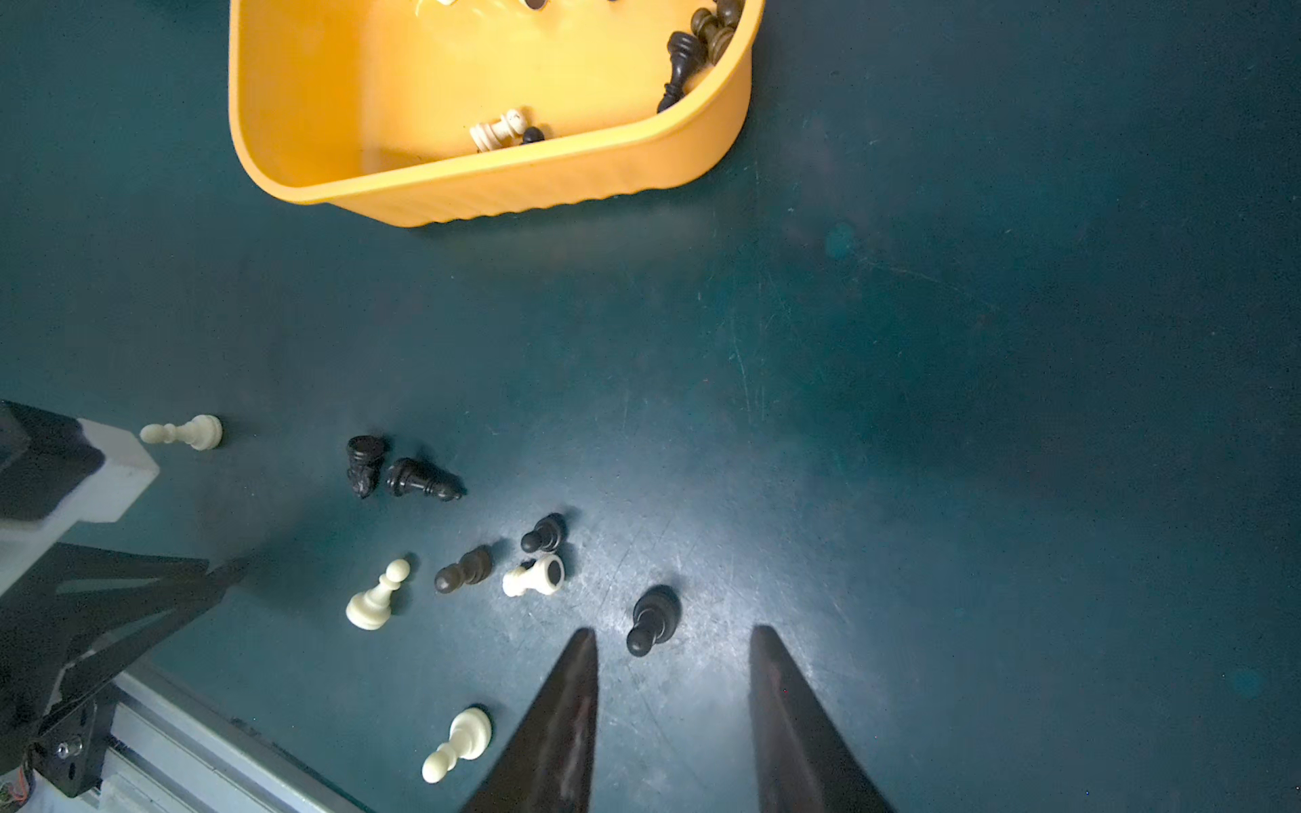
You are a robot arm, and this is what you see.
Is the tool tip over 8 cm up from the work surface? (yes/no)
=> Yes.
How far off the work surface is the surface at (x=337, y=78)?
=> 3.0 cm.
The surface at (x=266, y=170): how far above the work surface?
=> 6.8 cm.
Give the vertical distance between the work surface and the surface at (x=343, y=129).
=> 2.6 cm.
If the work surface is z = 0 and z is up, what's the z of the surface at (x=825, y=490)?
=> 0.0 cm.
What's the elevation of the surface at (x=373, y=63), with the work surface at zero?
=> 1.6 cm.
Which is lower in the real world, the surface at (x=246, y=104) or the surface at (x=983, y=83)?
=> The surface at (x=983, y=83).
